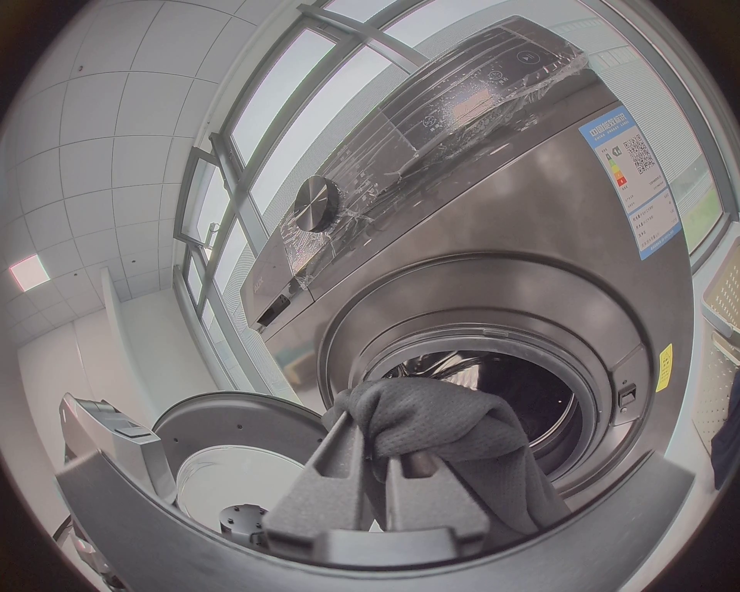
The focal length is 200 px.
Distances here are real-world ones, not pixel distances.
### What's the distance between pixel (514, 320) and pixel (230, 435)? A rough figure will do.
41 centimeters

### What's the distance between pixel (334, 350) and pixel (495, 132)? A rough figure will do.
29 centimeters

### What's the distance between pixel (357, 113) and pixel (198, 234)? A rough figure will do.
299 centimeters

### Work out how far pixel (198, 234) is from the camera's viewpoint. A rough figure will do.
240 centimeters

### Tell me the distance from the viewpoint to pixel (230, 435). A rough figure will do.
23 centimeters

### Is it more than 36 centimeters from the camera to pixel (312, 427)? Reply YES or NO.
NO

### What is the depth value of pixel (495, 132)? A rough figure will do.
10 centimeters

